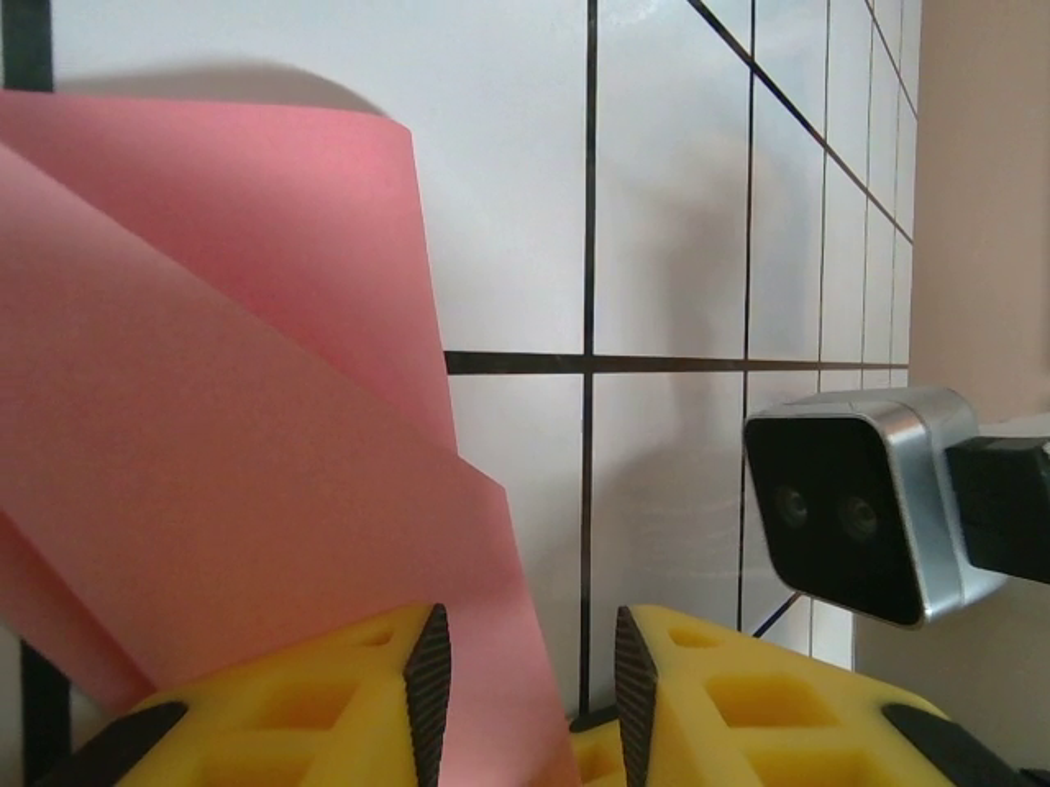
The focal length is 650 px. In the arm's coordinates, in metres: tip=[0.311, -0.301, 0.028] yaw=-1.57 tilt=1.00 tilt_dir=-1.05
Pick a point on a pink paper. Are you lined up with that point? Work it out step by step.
Pink paper: at (232, 504)
Going straight down, the gripper lands at: (434, 605)
Error right in the image ≈ -0.034 m
Error up in the image ≈ 0.021 m
Image right, in the arm's axes = (cos(yaw), sin(yaw)) = (cos(-1.57), sin(-1.57)) = (0.001, -1.000)
Image up, in the arm's axes = (-sin(yaw), cos(yaw)) = (1.000, 0.001)
Move = error right * image right + error up * image up = -0.034 * (0.001, -1.000) + 0.021 * (1.000, 0.001) = (0.021, 0.034) m
New position = tip + move = (0.311, -0.301) + (0.021, 0.034) = (0.332, -0.267) m
Distance to move = sqrt(0.021^2 + 0.034^2) = 0.040 m
Lined up (within 0.02 m)? 0.040 >= 0.02, so no
